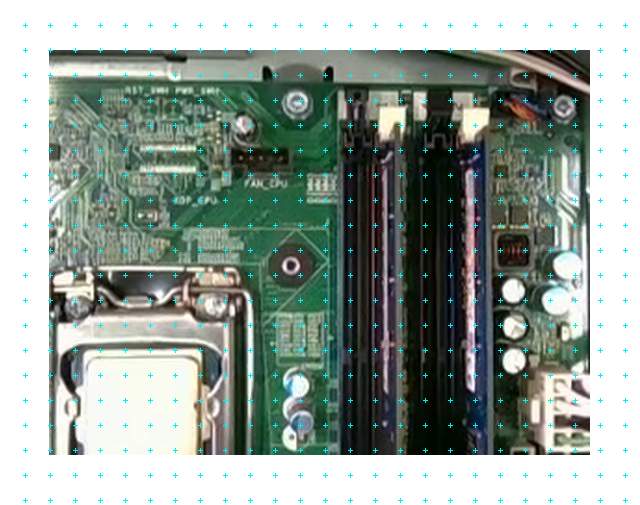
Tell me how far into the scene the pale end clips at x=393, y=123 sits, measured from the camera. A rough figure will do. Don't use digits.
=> Eighteen centimetres
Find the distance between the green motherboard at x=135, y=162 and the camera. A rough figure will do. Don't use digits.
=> Twenty centimetres
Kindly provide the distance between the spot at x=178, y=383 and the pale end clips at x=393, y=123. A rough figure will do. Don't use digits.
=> Nine centimetres
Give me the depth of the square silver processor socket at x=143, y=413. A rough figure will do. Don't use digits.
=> Nineteen centimetres
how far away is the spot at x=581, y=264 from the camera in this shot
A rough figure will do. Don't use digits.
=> Nineteen centimetres
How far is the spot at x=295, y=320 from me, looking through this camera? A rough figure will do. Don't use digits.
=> Twenty centimetres
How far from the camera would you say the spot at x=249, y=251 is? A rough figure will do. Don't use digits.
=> Twenty centimetres
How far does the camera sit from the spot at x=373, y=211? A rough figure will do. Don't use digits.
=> Nineteen centimetres
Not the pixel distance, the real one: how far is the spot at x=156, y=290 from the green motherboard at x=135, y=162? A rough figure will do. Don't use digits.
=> Three centimetres
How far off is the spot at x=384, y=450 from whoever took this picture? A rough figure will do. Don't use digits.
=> Nineteen centimetres
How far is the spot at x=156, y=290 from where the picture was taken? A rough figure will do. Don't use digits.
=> Twenty centimetres
